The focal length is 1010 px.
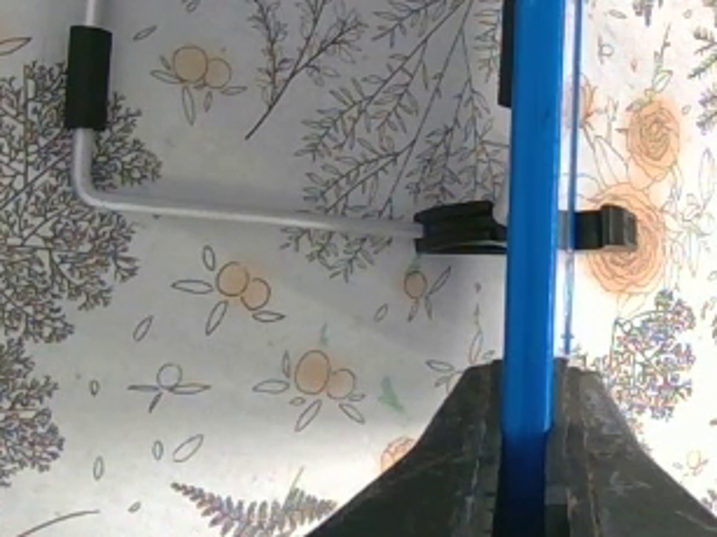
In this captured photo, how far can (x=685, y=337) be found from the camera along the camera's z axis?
1.221 feet

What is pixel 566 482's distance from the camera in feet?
0.311

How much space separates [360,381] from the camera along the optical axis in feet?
1.031

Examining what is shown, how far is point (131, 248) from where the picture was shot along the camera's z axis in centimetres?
28.6

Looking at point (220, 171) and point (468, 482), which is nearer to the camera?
point (468, 482)

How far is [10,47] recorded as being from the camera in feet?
0.898

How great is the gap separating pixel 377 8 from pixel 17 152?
0.369ft

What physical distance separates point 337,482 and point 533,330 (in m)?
0.212

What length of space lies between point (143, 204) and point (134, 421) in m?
0.059

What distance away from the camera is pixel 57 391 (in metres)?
0.278

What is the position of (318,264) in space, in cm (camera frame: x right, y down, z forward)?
(-1.0, -0.1, 30.8)

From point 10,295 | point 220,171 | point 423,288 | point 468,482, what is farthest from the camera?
point 423,288

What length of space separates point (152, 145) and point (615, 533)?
227mm

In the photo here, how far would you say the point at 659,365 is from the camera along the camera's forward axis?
0.366m

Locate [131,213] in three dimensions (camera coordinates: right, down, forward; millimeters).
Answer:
(-59, -15, 286)

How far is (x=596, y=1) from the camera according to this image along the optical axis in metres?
0.353

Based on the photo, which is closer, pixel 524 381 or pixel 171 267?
pixel 524 381

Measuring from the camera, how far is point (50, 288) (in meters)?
0.277

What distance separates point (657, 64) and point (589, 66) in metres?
0.033

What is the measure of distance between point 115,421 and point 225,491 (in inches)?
1.46

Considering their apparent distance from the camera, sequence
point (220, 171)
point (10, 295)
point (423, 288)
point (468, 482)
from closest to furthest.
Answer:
point (468, 482) → point (10, 295) → point (220, 171) → point (423, 288)

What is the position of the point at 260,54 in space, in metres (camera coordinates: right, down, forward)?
(-0.027, -0.062, 0.301)

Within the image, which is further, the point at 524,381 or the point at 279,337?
the point at 279,337
